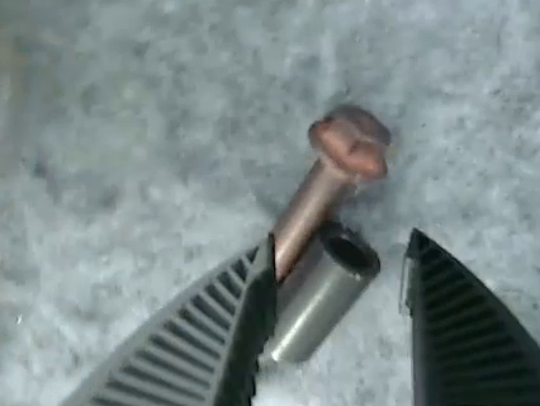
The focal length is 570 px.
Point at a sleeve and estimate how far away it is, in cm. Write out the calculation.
Pixel: (320, 298)
Opposite edges: (272, 362), (359, 237)
Span in pixels = √((359 - 272)² + (362 - 237)²) = 152 px
Physical span ≈ 3.8 cm
Distance = focal length × physical span / span in pixels = 570 × 3.8 / 152 = 14.2 cm
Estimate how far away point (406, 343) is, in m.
0.153
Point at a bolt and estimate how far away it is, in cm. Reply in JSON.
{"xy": [332, 171], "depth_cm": 12.9}
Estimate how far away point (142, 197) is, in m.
0.143
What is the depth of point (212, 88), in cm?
13.1
